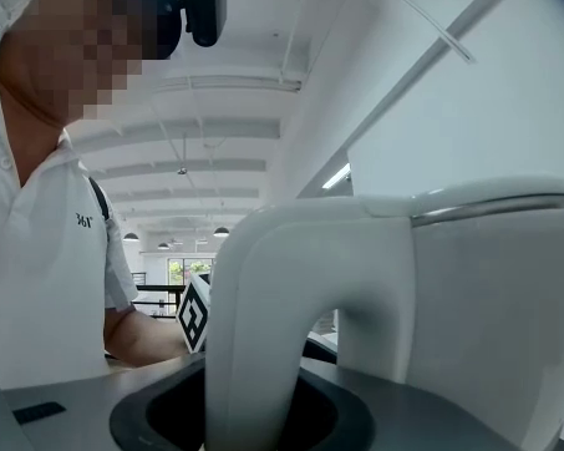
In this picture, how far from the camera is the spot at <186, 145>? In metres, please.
About 3.65 m.
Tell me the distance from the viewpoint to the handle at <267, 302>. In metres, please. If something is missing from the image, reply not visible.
About 0.05 m.
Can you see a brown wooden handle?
Nope.
